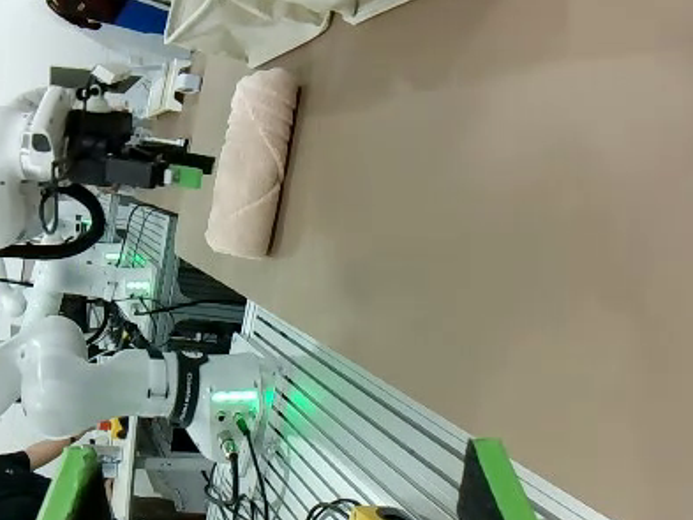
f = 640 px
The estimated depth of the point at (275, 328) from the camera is 104.2 centimetres.
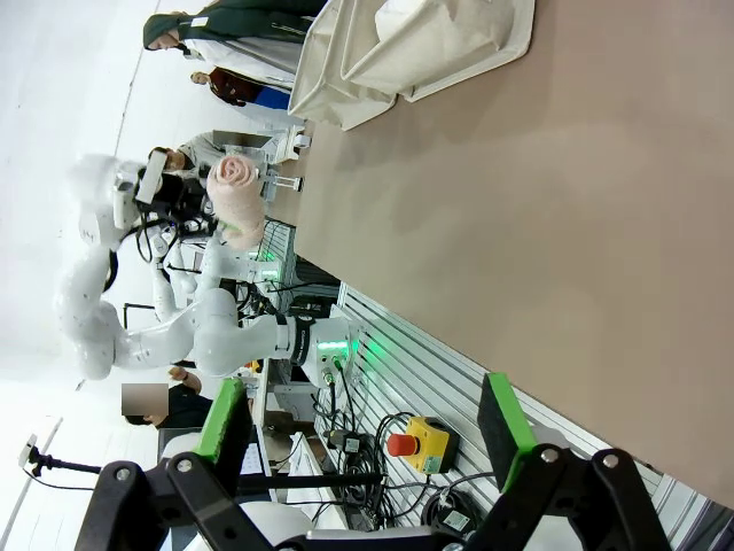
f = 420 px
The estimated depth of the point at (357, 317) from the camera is 104.6 centimetres.
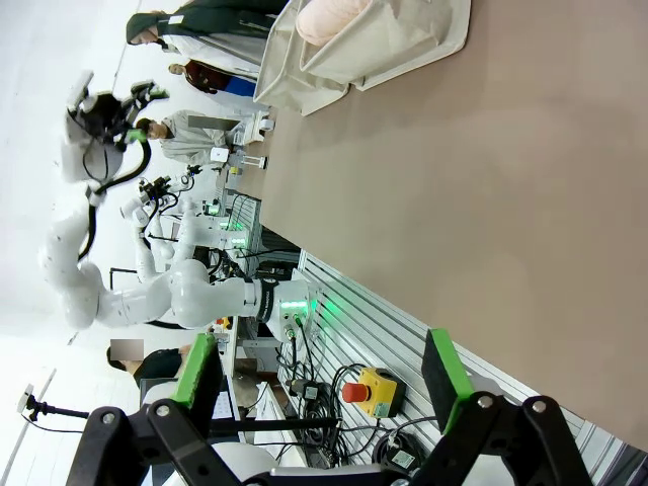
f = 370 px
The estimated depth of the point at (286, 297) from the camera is 103.8 centimetres.
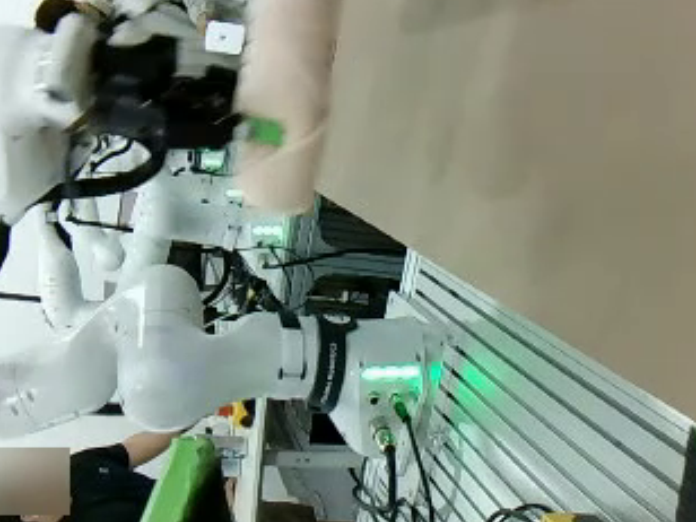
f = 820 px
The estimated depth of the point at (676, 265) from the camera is 39.6 centimetres.
